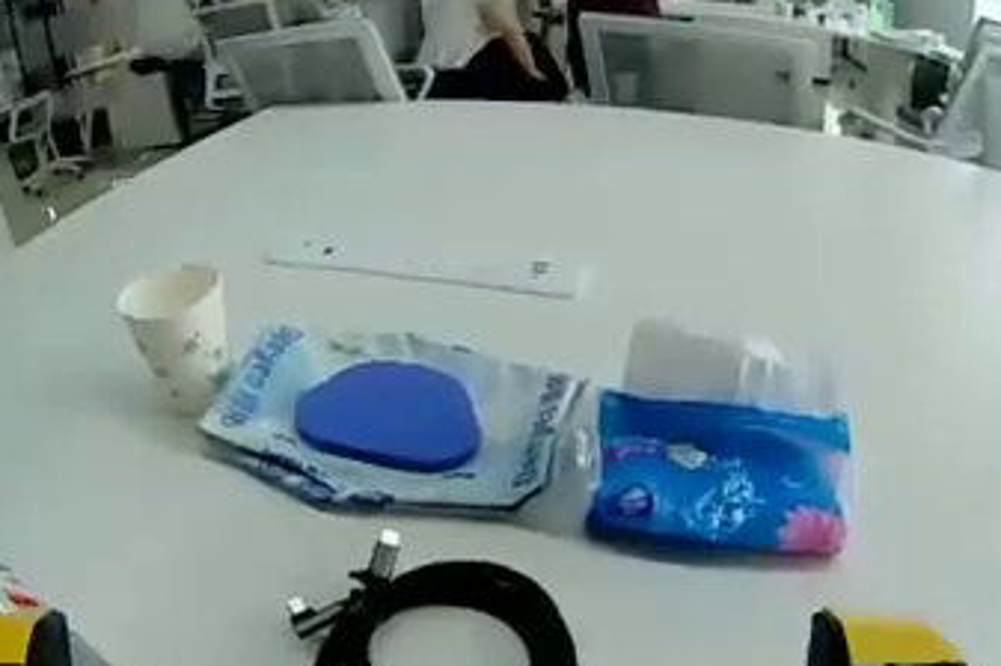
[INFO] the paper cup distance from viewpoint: 14.5 inches
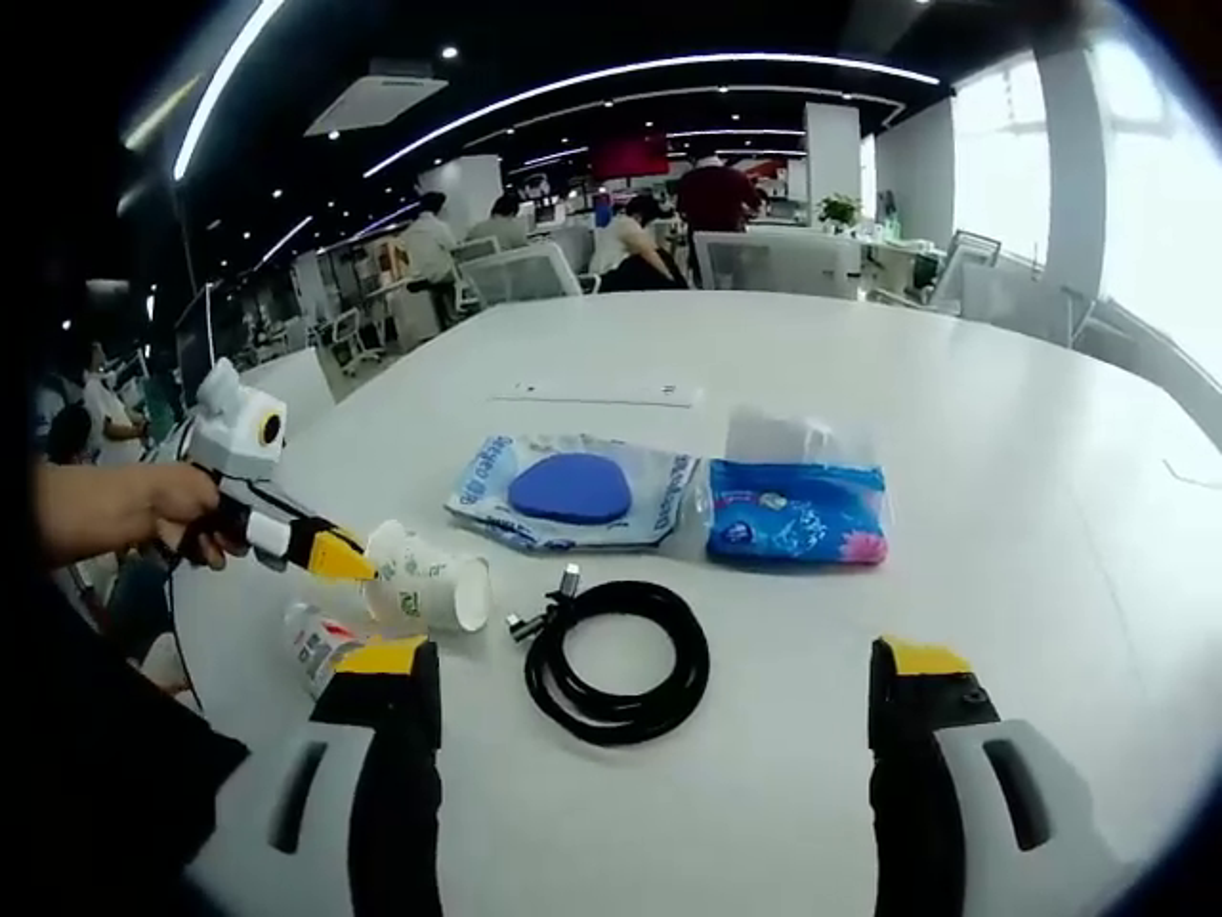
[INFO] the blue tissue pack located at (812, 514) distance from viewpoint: 10.9 inches
